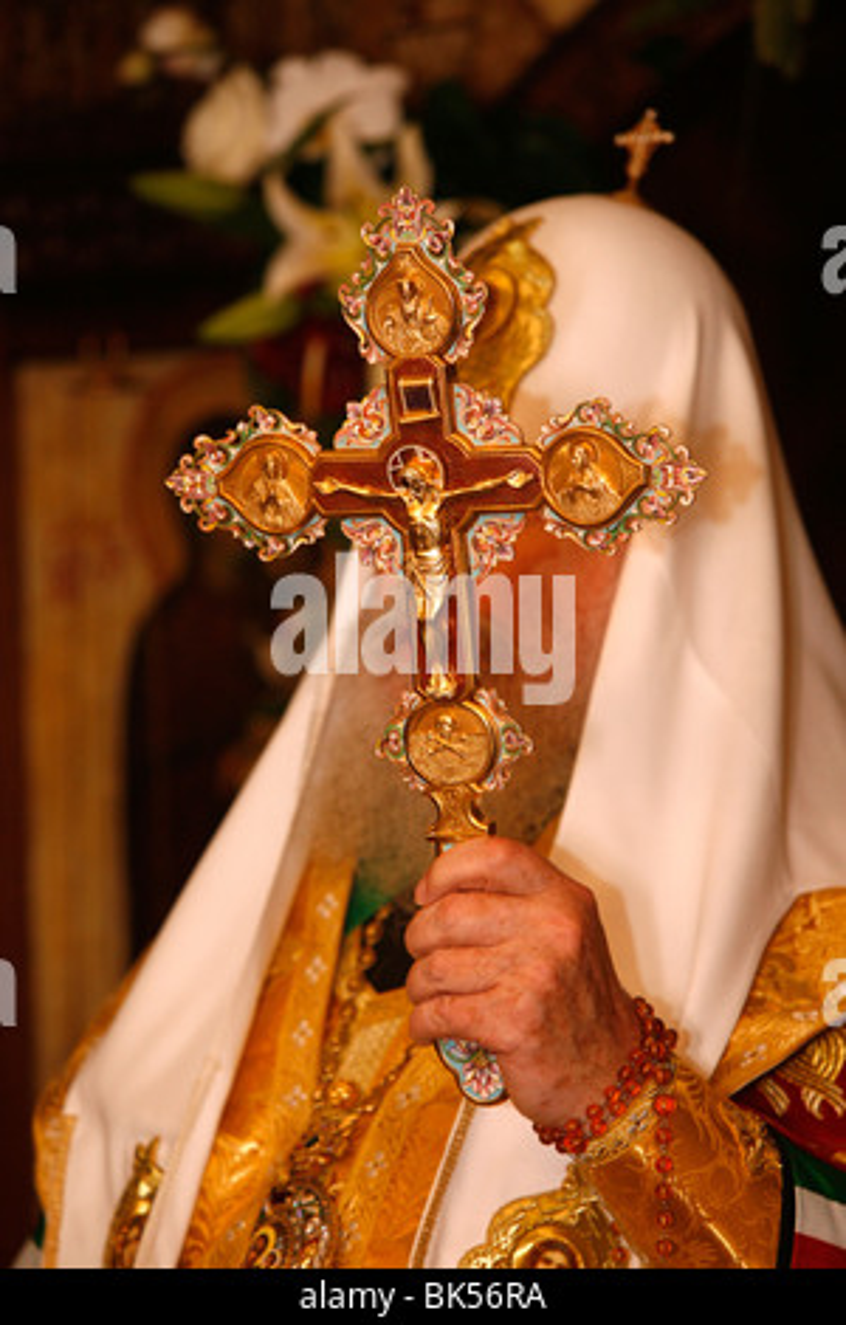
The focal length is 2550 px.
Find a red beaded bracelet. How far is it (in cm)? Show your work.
Pixel: (621, 1098)
Opposite edges: (638, 999), (655, 1250)
Apparent size = √((655 - 638)² + (1250 - 999)²) = 252 px
True size ≈ 10.2 cm
Depth = focal length × true size / apparent size = 2550 × 10.2 / 252 = 103.2 cm
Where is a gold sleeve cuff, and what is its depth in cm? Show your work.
Pixel: (692, 1182)
Opposite edges: (613, 1129), (776, 1244)
Apparent size = √((776 - 613)² + (1244 - 1129)²) = 199 px
True size ≈ 8.2 cm
Depth = focal length × true size / apparent size = 2550 × 8.2 / 199 = 105.1 cm
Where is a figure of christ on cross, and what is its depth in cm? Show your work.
Pixel: (430, 528)
Opposite edges: (407, 435), (455, 692)
Apparent size = √((455 - 407)² + (692 - 435)²) = 261 px
True size ≈ 10.4 cm
Depth = focal length × true size / apparent size = 2550 × 10.4 / 261 = 101.6 cm
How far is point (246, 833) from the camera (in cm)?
131.6
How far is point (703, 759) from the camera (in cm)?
117.2
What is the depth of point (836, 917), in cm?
116.8
